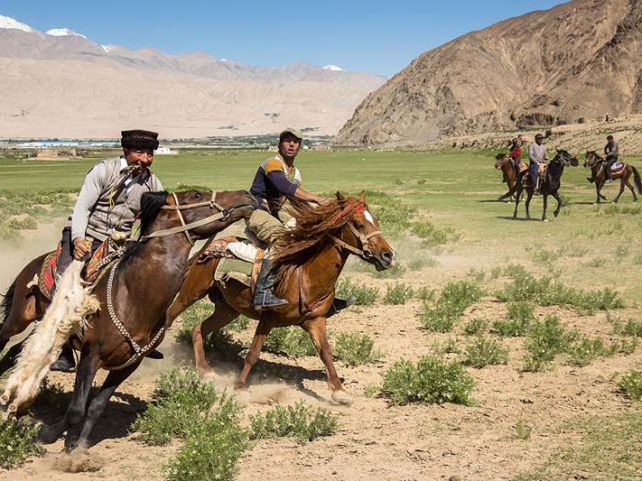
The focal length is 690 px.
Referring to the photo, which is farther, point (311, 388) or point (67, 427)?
point (311, 388)

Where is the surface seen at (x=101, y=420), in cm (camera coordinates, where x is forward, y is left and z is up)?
(724, 232, -190)

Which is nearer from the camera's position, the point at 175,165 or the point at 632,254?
the point at 632,254

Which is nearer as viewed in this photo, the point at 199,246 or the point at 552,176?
the point at 199,246

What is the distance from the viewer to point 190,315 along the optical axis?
36.2 feet

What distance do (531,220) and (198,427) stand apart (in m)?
19.4

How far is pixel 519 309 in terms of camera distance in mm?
11207

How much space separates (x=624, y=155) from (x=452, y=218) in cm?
4281

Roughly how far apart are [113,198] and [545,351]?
5847 millimetres

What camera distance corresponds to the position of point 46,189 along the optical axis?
37.2m

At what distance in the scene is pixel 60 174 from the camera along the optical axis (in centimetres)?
5377

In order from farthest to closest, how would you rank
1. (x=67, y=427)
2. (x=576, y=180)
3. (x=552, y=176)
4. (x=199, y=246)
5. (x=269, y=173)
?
(x=576, y=180) > (x=552, y=176) > (x=199, y=246) > (x=269, y=173) > (x=67, y=427)

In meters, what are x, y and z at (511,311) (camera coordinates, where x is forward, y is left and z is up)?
(11.31, -3.11, -1.17)

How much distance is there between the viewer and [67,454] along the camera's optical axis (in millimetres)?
5958

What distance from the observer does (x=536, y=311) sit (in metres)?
11.9

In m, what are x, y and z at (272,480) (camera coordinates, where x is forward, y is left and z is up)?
(5.60, 0.40, -1.95)

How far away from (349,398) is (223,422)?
185cm

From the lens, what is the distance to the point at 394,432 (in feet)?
21.9

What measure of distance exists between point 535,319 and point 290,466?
236 inches

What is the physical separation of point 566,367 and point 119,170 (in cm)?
599

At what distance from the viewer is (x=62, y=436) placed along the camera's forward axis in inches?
270

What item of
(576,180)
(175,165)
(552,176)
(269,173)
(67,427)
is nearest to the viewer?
(67,427)

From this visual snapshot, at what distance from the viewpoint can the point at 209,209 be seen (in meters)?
5.98
